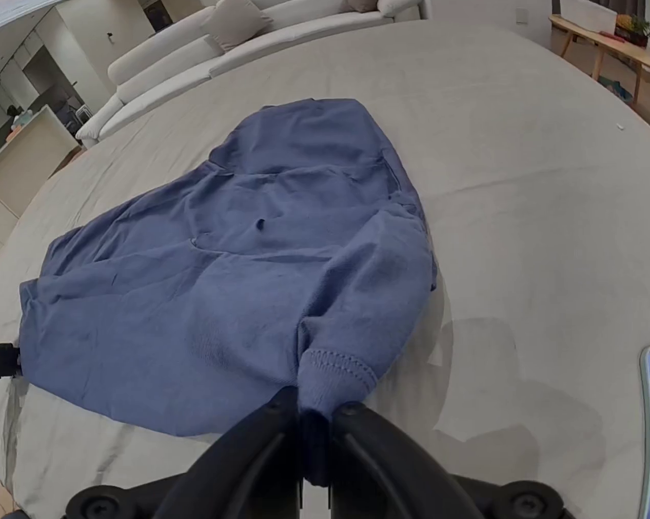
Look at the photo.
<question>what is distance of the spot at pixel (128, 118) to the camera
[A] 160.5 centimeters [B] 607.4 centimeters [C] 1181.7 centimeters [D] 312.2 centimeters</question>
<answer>A</answer>
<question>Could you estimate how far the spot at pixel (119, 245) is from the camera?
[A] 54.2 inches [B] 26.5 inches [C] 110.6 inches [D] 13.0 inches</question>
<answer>D</answer>
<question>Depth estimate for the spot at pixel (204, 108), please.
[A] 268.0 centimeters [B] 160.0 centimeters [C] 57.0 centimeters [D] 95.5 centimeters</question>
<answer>C</answer>
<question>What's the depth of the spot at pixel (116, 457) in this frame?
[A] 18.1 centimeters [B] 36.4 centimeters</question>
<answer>A</answer>
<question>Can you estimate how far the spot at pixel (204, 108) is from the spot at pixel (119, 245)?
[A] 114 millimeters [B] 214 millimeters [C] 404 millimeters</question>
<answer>C</answer>
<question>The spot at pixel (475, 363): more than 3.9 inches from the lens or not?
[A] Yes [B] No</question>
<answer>A</answer>
